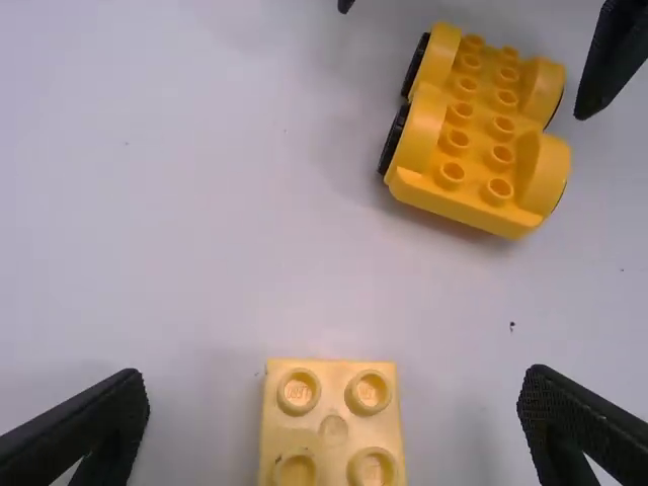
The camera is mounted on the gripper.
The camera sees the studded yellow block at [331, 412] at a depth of 9 cm.
